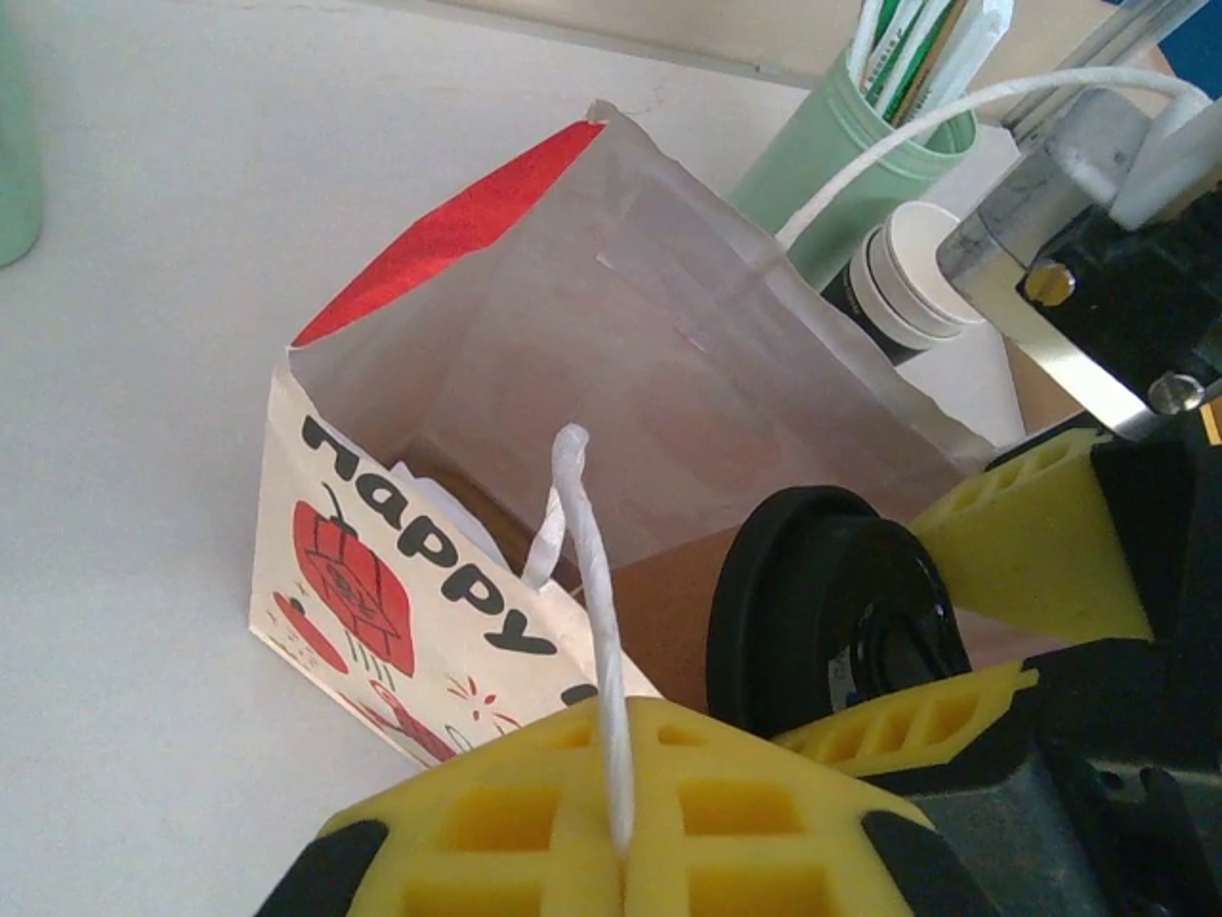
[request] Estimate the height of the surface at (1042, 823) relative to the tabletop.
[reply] 0.313 metres
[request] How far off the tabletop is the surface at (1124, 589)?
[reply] 0.279 metres
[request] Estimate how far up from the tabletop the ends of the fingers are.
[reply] 0.297 metres
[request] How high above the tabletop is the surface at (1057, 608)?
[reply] 0.263 metres
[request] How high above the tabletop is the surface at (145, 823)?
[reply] 0.000 metres
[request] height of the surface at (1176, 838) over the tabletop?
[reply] 0.322 metres
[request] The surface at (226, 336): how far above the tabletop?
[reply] 0.000 metres
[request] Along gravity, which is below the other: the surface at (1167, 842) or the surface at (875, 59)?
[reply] The surface at (875, 59)
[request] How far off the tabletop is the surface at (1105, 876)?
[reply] 0.311 metres
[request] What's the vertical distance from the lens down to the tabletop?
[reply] 0.388 metres
